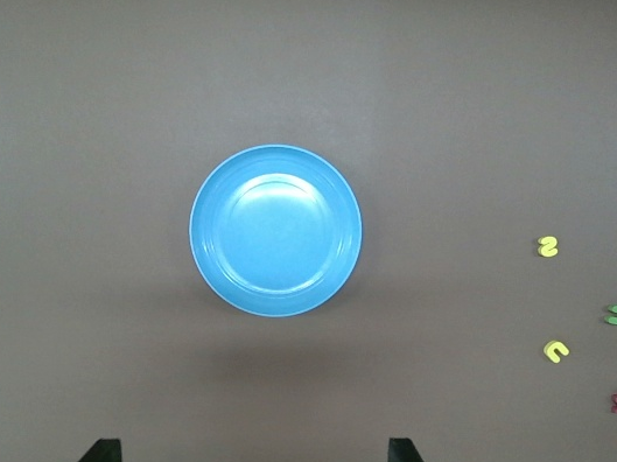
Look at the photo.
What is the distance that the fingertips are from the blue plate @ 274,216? The distance separating the blue plate @ 274,216 from the fingertips is 15 inches.
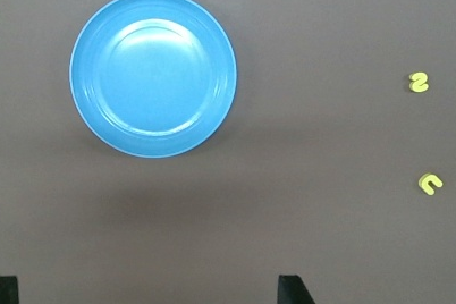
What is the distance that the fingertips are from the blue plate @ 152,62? The distance separating the blue plate @ 152,62 from the fingertips is 15 inches.
